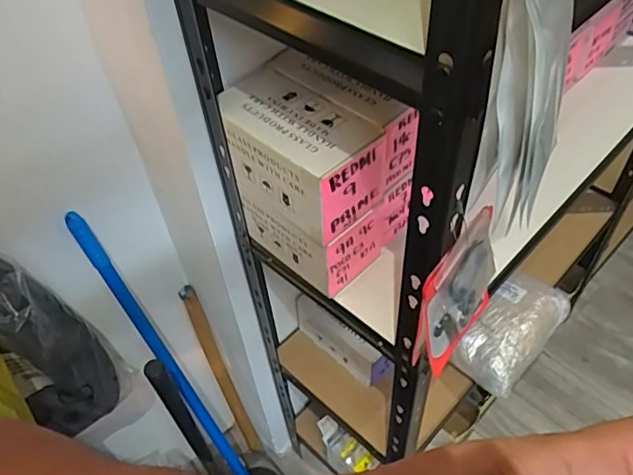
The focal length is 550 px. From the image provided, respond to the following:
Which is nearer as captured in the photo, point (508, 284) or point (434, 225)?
point (434, 225)

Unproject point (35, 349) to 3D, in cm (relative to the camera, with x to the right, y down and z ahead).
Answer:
(-33.5, 13.4, 65.2)

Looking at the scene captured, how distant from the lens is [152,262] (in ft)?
2.93

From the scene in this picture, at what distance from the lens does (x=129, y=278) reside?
2.955 ft

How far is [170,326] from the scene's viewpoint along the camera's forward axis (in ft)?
3.23

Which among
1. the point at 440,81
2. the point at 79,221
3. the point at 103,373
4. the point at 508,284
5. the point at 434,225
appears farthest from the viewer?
the point at 508,284

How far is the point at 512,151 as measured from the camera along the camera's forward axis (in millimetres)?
315

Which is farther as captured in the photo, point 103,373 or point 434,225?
point 103,373

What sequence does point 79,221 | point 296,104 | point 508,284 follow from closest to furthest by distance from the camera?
point 296,104
point 79,221
point 508,284

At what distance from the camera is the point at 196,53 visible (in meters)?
0.53

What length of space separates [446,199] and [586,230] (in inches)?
34.34

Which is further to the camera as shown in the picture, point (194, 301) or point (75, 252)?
point (194, 301)

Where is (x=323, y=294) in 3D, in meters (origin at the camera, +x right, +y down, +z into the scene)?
(0.009, 0.066, 0.636)

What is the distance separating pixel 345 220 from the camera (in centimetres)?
56.4

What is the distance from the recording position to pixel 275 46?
0.61 m

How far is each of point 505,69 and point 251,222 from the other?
1.436 feet

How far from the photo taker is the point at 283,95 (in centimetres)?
57.5

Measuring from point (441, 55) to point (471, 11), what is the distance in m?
0.03

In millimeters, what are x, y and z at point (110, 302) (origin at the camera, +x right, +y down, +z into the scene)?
(-305, 95, 809)

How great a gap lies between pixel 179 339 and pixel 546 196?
670 mm

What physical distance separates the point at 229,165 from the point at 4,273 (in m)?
0.27

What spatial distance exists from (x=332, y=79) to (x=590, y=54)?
512 millimetres

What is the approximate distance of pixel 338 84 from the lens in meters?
0.60
